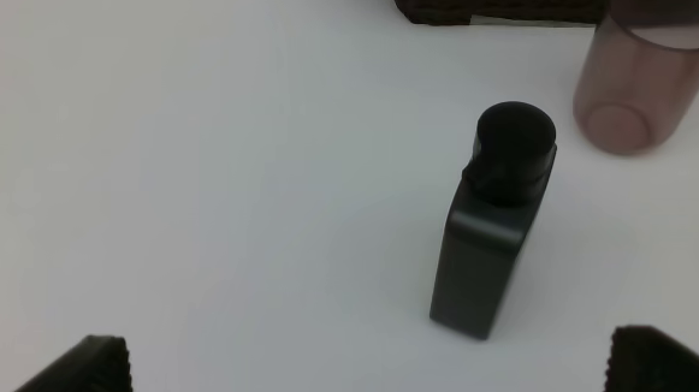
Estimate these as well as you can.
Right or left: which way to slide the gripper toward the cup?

I'd say right.

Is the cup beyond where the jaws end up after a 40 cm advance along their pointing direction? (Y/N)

N

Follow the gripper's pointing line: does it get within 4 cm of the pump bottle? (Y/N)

N

